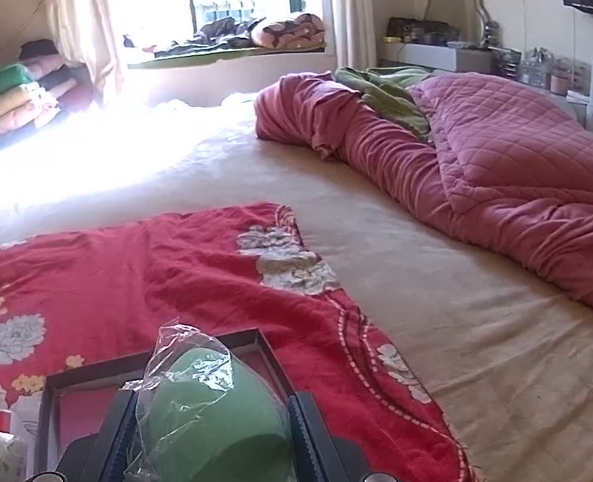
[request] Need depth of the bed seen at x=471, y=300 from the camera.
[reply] 51.7cm
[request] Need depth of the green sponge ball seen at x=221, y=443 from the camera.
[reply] 9.0cm
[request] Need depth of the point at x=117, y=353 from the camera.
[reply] 43.6cm
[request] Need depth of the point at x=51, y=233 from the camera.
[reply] 69.5cm
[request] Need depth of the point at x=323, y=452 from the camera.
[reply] 8.8cm
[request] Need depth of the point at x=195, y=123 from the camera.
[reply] 151.6cm
